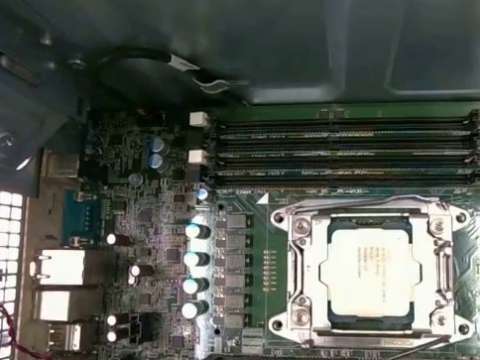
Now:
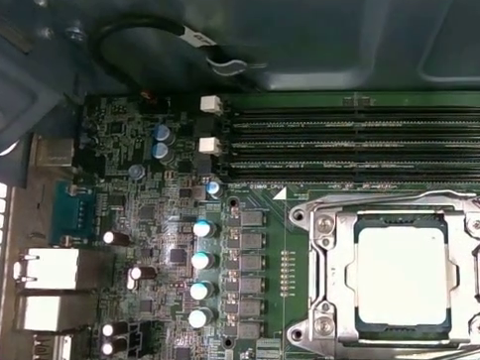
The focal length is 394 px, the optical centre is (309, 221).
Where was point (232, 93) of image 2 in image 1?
[220, 107]
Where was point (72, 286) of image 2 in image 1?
[80, 282]
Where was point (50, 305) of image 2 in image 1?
[61, 299]
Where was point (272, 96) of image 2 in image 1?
[255, 109]
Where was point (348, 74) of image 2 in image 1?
[323, 89]
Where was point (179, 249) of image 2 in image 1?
[173, 249]
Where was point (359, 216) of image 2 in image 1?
[332, 219]
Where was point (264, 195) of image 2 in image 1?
[248, 200]
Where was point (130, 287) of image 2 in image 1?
[131, 282]
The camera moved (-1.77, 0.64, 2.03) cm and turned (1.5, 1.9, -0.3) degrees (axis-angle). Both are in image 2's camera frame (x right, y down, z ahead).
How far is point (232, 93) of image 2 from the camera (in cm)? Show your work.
In image 1: (220, 107)
Lens distortion: small
Corrected for the turn = (220, 107) rotated by (-1.5, -1.9, 0.3) degrees = (207, 117)
Parallax in x = 207 - 232 = -25 px
Pixels from centre = 207 - 309 = -102 px
Depth = (focal length * move right - pixels from centre * move ahead) / parallax = (394 * (-1.77) - (-102) * 2.03) / (-25) = (-697.38 - (-207.06)) / (-25) = -490.32 / (-25) = 19.6 cm
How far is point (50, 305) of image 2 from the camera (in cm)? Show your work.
In image 1: (61, 299)
Lens distortion: small
Corrected for the turn = (61, 299) rotated by (-1.5, -1.9, 0.3) degrees = (40, 310)
Parallax in x = 40 - 50 = -10 px
Pixels from centre = 40 - 309 = -269 px
Depth = (focal length * move right - pixels from centre * move ahead) / parallax = (394 * (-1.77) - (-269) * 2.03) / (-10) = (-697.38 - (-546.07)) / (-10) = -151.31 / (-10) = 15.1 cm
